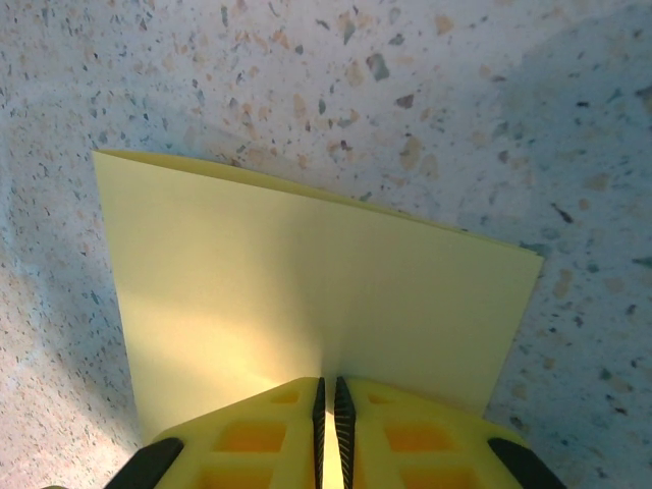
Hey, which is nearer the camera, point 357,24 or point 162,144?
The closer one is point 357,24.

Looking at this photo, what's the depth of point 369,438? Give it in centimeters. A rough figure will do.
Roughly 6 cm.

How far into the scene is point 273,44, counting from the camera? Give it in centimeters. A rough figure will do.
Maybe 8 cm.

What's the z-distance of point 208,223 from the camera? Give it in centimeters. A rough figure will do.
I'd say 9 cm.

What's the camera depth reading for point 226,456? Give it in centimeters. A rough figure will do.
It's about 6 cm away.

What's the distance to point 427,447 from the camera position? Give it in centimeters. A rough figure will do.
Depth: 7 cm.

